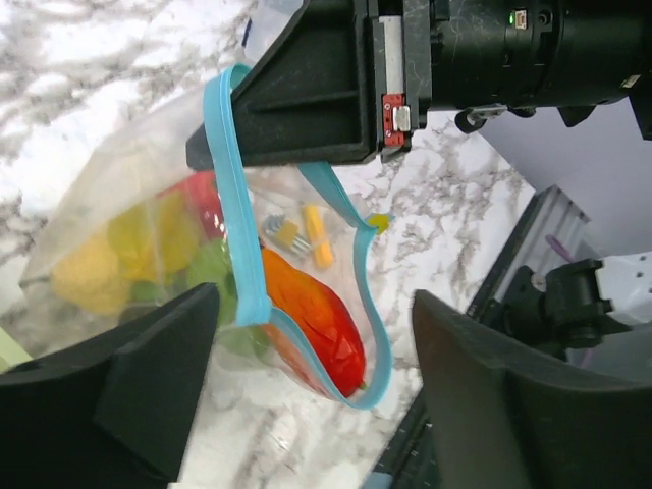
How far does point (451,233) lie from the point of view of this shot? A rough figure will do.
=> approximately 57 centimeters
quick q: point (33,113) under 29 centimeters from the cam? Reply YES or NO.
=> NO
What is the distance between the camera and point (123,134)? A rough figure will do.
=> approximately 41 centimeters
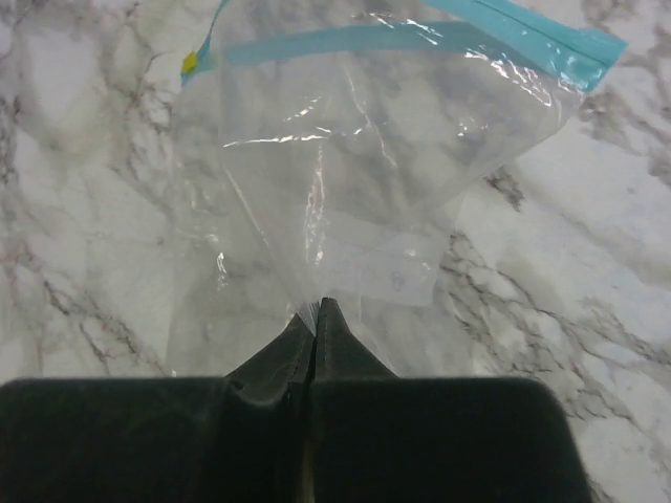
How far does point (620,202) lie from the point of view of this shot? A rough figure will do.
=> approximately 29 centimeters
quick q: point (418,366) under 50 centimeters from the cam? Reply YES or NO.
=> YES
What is the distance between the camera and point (414,161)? A rough figure will do.
=> approximately 28 centimeters
